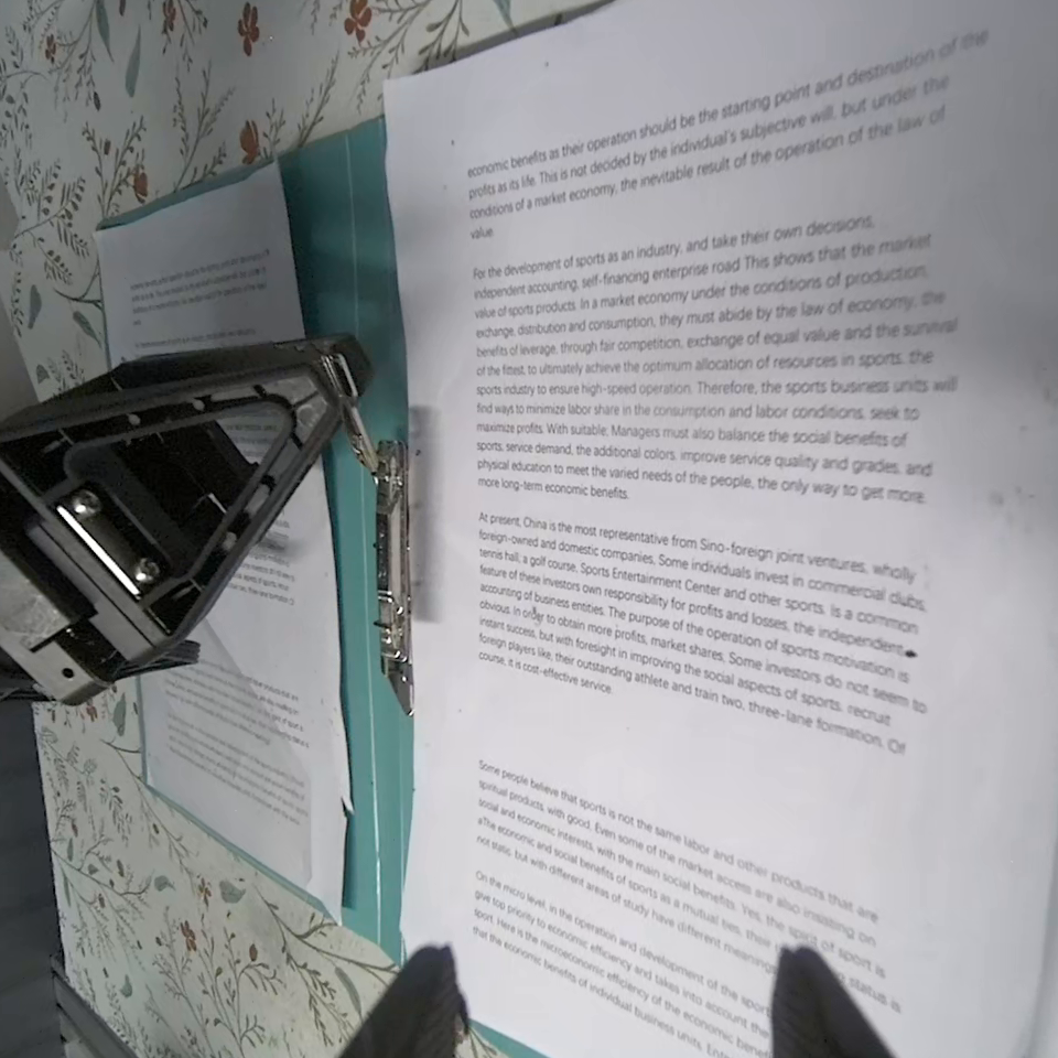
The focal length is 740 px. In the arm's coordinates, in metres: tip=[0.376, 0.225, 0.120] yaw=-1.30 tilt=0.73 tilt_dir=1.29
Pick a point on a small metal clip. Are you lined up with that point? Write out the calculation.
Small metal clip: at (396, 563)
Going straight down, the gripper lands at: (874, 751)
Offset right in the picture ≈ -0.167 m
Offset up in the picture ≈ 0.033 m
Picture right, in the arm's axes = (cos(yaw), sin(yaw)) = (cos(-1.30), sin(-1.30)) = (0.267, -0.964)
Picture up, in the arm's axes = (-sin(yaw), cos(yaw)) = (0.964, 0.267)
Move = offset right × picture right + offset up × picture up = -0.167 × (0.267, -0.964) + 0.033 × (0.964, 0.267) = (-0.013, 0.170) m
Target = tip + move = (0.376, 0.225) + (-0.013, 0.170) = (0.363, 0.395) m
Length of the move = √((-0.013)² + 0.170²) = 0.170 m
Lined up (within 0.02 m)? 0.170 ≥ 0.02, so no
